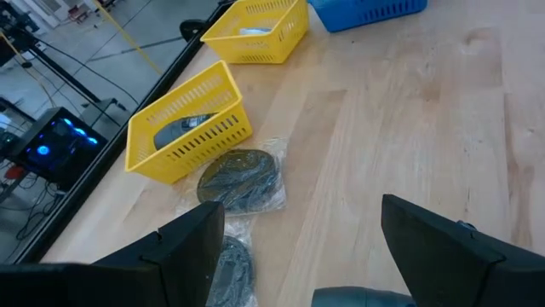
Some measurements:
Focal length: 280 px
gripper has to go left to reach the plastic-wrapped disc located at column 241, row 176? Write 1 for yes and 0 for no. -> 1
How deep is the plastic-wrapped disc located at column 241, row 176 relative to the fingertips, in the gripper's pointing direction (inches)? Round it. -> 7 inches more.
